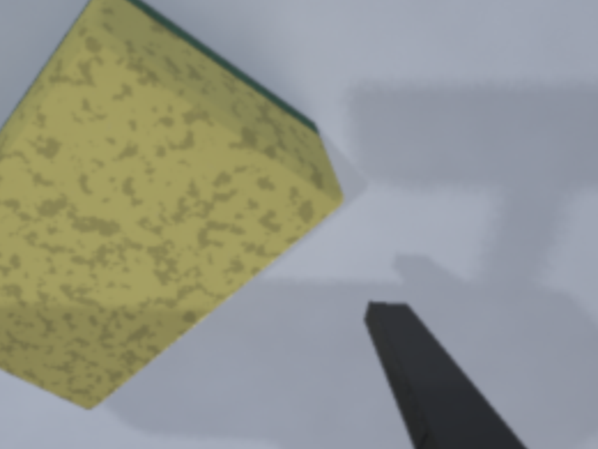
Estimate how far from the lens the spot at (318, 162) is. A rough figure will do.
Answer:
Somewhere near 13 cm.
Is distance camera to the sponge located at (116, 206) smaller than 9 cm?
Answer:
no
How far into the scene is the spot at (304, 162), counting from the camera? A rough figure will do.
Answer:
12 cm or so.
Could you check if the spot at (426, 178) is closer to the camera than 20 cm?
Answer:
yes
What's the range from the camera to the spot at (42, 113)? A rough figure will do.
Answer:
10 cm or so.
Distance of the spot at (477, 316) from camera < 30 cm?
Answer:
yes
Estimate how far from the lens the spot at (102, 265) is. A rough figure will do.
Answer:
13 cm, roughly.
